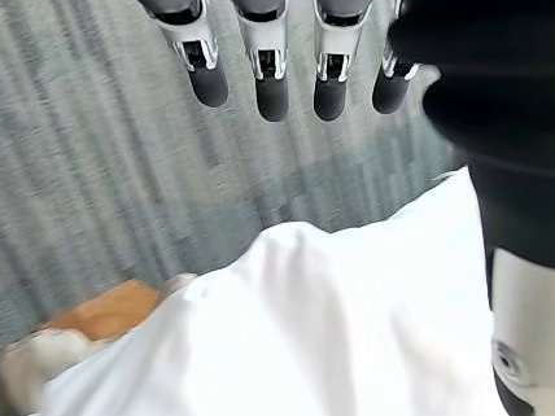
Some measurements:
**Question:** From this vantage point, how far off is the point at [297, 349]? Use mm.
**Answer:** 284

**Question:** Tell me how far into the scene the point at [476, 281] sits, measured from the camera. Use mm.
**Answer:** 304

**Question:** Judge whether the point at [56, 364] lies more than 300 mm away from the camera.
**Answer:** yes

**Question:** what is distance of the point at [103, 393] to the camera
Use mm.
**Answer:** 299

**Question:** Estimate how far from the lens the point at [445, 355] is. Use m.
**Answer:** 0.260

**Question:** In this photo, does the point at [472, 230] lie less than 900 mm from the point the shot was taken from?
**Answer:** yes

